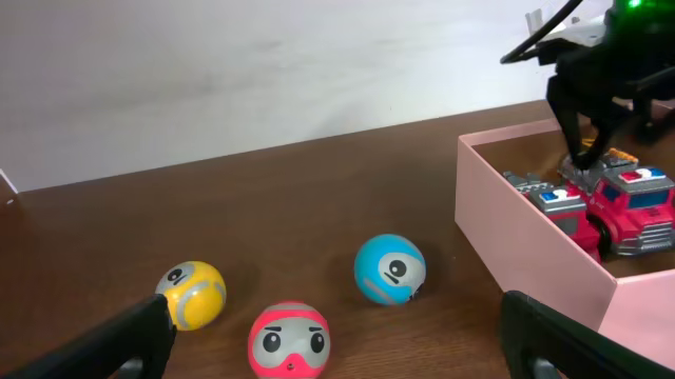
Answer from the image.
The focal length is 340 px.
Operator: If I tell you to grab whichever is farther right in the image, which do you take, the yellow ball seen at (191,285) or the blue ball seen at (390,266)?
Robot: The blue ball
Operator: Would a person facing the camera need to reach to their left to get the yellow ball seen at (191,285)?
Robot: No
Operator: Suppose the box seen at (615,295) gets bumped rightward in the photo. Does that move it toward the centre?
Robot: No
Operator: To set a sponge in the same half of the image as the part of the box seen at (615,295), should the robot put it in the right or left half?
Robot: Right
